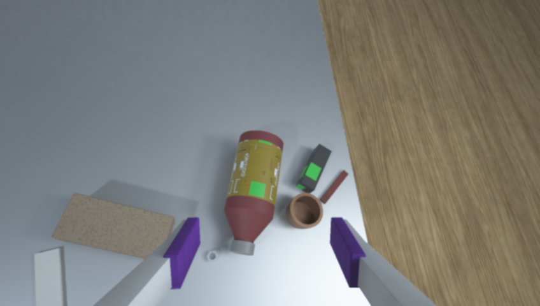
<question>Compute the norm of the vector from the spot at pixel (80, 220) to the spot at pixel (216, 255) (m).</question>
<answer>0.161 meters</answer>
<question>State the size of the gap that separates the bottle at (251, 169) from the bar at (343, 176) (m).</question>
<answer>0.082 meters</answer>
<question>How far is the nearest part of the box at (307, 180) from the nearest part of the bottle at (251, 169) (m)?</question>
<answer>0.038 meters</answer>
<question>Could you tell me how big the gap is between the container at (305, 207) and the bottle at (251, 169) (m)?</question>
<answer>0.023 meters</answer>
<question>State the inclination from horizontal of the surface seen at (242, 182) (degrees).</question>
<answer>35 degrees</answer>
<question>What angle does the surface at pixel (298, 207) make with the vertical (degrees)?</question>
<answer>90 degrees</answer>
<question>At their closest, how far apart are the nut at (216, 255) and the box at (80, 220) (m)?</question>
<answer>0.052 meters</answer>
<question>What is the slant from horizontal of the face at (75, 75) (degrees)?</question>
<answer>0 degrees</answer>
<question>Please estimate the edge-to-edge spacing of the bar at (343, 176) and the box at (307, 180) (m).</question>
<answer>0.019 meters</answer>
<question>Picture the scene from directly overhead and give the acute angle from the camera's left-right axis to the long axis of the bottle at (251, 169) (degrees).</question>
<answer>81 degrees</answer>
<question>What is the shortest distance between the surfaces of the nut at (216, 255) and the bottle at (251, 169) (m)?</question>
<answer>0.022 meters</answer>
